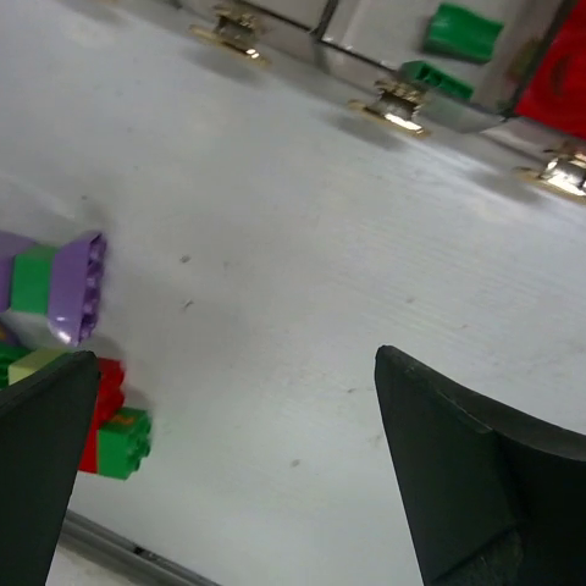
Q: Would the right arm have the shorter reach to the green brick at (32, 274), if arms stood at the photo's left and right edges?
A) yes
B) no
A: B
Q: Compared with panning left, does panning the camera right carry more or less chance of the green brick at (32, 274) blocking the middle of the view?
A) more
B) less
A: B
